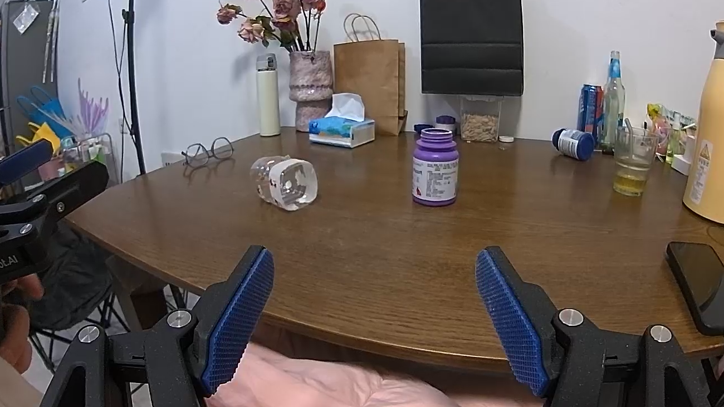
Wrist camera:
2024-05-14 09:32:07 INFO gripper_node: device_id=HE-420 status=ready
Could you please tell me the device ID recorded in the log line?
The device ID in the log line is HE-420.
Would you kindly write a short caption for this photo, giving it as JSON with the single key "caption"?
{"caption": "Two gripper jaws in front of a table holding a purple bottle, a clear container and other household items"}
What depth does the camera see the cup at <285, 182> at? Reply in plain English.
43.3 cm from the camera.
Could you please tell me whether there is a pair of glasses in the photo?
Yes, there is.
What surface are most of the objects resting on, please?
A brown wooden table
